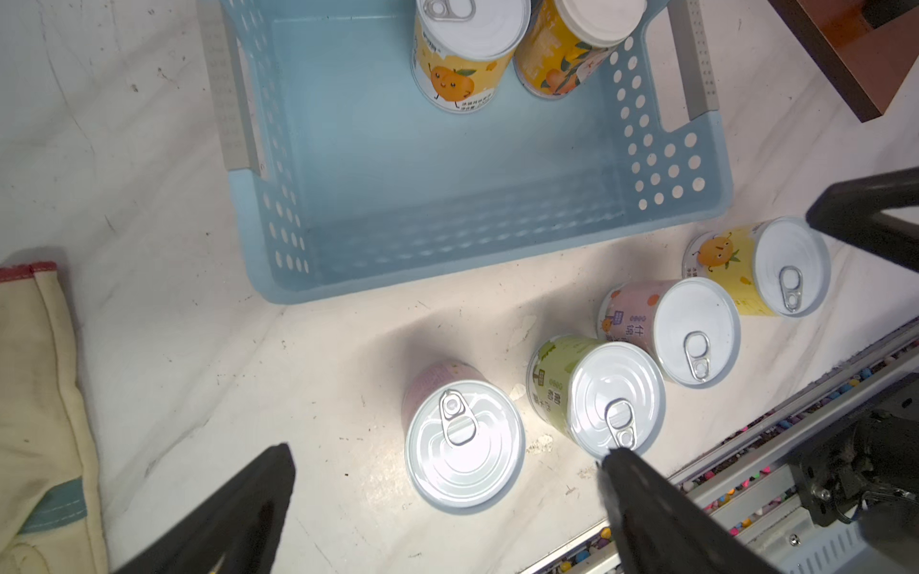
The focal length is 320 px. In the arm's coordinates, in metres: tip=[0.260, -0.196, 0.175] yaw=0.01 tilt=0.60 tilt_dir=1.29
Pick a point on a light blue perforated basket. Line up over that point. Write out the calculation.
Light blue perforated basket: at (381, 190)
Going straight down, the gripper lands at: (412, 374)
Error right in the image: about -0.026 m
Error up in the image: about 0.133 m
Image right, in the arm's axes = (cos(yaw), sin(yaw)) = (cos(0.01), sin(0.01)) = (1.000, 0.010)
Image up, in the arm's axes = (-sin(yaw), cos(yaw)) = (-0.010, 1.000)
Move = error right * image right + error up * image up = -0.026 * (1.000, 0.010) + 0.133 * (-0.010, 1.000) = (-0.027, 0.133) m
New position = tip + move = (0.260, -0.196) + (-0.027, 0.133) = (0.233, -0.063) m
Length of the move = sqrt((-0.027)^2 + 0.133^2) = 0.136 m
Already lined up (within 0.02 m)? 0.136 >= 0.02, so no
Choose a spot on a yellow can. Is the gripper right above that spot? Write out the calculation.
Yellow can: at (576, 32)
Going straight down, the gripper lands at: (412, 374)
Error right in the image: about 0.100 m
Error up in the image: about 0.216 m
Image right, in the arm's axes = (cos(yaw), sin(yaw)) = (cos(0.01), sin(0.01)) = (1.000, 0.010)
Image up, in the arm's axes = (-sin(yaw), cos(yaw)) = (-0.010, 1.000)
Move = error right * image right + error up * image up = 0.100 * (1.000, 0.010) + 0.216 * (-0.010, 1.000) = (0.098, 0.217) m
New position = tip + move = (0.260, -0.196) + (0.098, 0.217) = (0.358, 0.021) m
Length of the move = sqrt(0.098^2 + 0.217^2) = 0.238 m
Lined up (within 0.02 m)? 0.238 >= 0.02, so no
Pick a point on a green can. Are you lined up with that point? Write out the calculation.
Green can: at (595, 383)
Going straight down, the gripper lands at: (412, 374)
Error right in the image: about 0.116 m
Error up in the image: about 0.000 m
Image right, in the arm's axes = (cos(yaw), sin(yaw)) = (cos(0.01), sin(0.01)) = (1.000, 0.010)
Image up, in the arm's axes = (-sin(yaw), cos(yaw)) = (-0.010, 1.000)
Move = error right * image right + error up * image up = 0.116 * (1.000, 0.010) + 0.000 * (-0.010, 1.000) = (0.116, 0.001) m
New position = tip + move = (0.260, -0.196) + (0.116, 0.001) = (0.376, -0.195) m
Length of the move = sqrt(0.116^2 + 0.001^2) = 0.116 m
Lined up (within 0.02 m)? 0.116 >= 0.02, so no
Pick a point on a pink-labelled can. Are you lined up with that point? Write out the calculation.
Pink-labelled can: at (678, 317)
Going straight down, the gripper lands at: (412, 374)
Error right in the image: about 0.183 m
Error up in the image: about 0.040 m
Image right, in the arm's axes = (cos(yaw), sin(yaw)) = (cos(0.01), sin(0.01)) = (1.000, 0.010)
Image up, in the arm's axes = (-sin(yaw), cos(yaw)) = (-0.010, 1.000)
Move = error right * image right + error up * image up = 0.183 * (1.000, 0.010) + 0.040 * (-0.010, 1.000) = (0.183, 0.042) m
New position = tip + move = (0.260, -0.196) + (0.183, 0.042) = (0.443, -0.154) m
Length of the move = sqrt(0.183^2 + 0.042^2) = 0.188 m
Lined up (within 0.02 m)? 0.188 >= 0.02, so no
